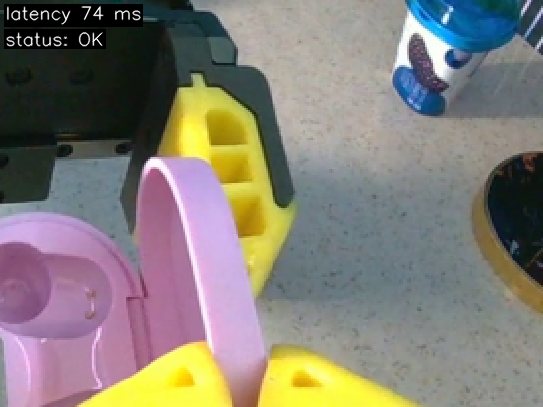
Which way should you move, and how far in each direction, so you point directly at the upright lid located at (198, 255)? left by 0.7 centimeters, up by 1.8 centimeters
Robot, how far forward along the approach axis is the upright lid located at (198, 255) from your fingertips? 0.7 centimeters
